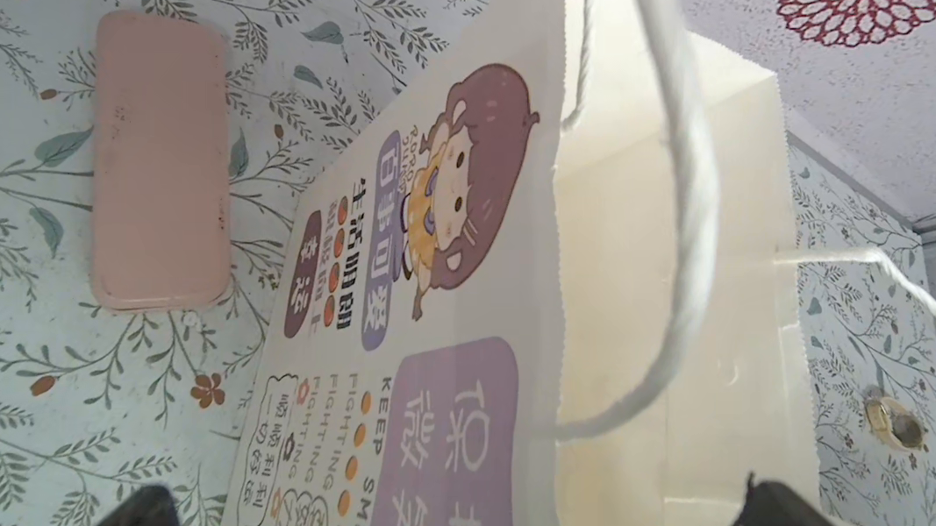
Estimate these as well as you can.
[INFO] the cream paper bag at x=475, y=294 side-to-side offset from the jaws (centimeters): right 0.3
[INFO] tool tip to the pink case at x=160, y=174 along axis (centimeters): 23.9
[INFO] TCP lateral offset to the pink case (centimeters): left 17.0
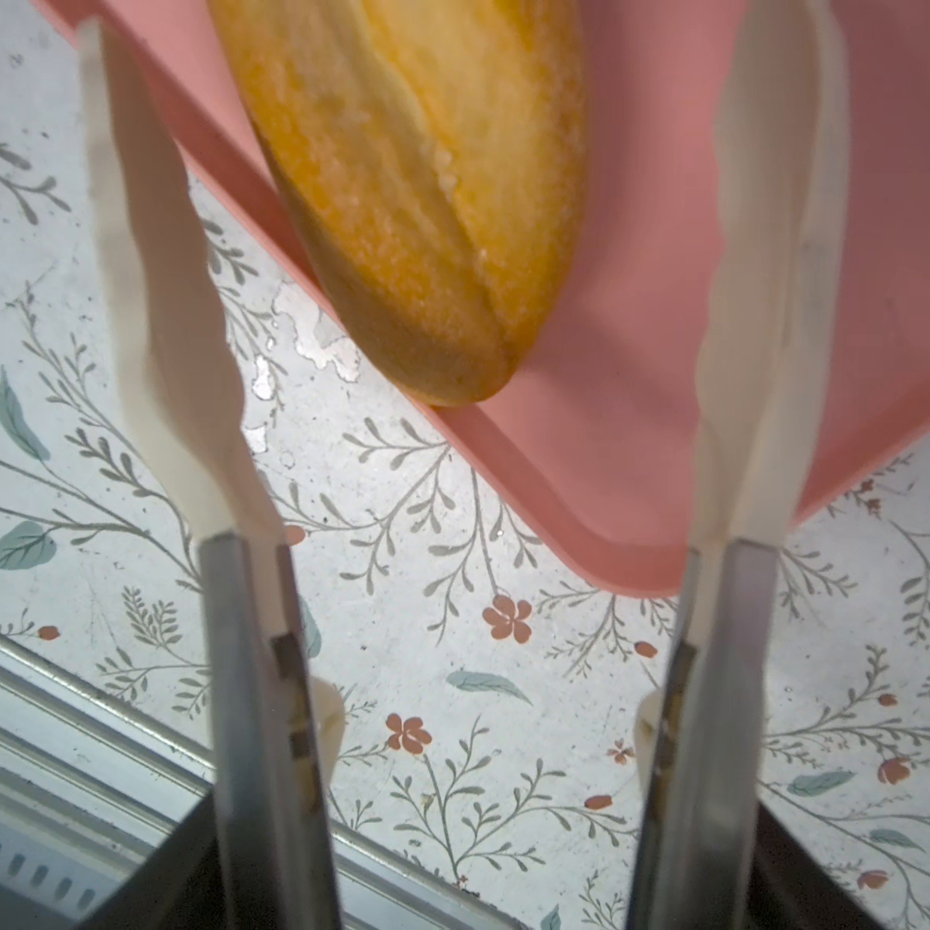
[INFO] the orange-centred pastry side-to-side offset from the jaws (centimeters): left 0.9
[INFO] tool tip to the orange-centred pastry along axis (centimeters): 3.8
